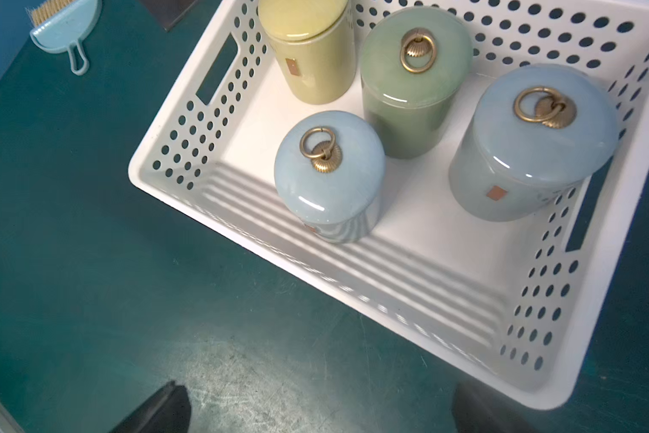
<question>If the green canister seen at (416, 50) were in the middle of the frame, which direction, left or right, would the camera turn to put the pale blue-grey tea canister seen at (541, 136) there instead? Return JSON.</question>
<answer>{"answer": "right"}</answer>
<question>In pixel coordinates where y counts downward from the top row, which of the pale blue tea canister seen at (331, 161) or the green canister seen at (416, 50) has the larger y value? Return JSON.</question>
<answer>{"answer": "the pale blue tea canister"}</answer>
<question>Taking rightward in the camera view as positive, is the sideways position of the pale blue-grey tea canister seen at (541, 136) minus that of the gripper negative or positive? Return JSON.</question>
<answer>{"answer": "positive"}</answer>
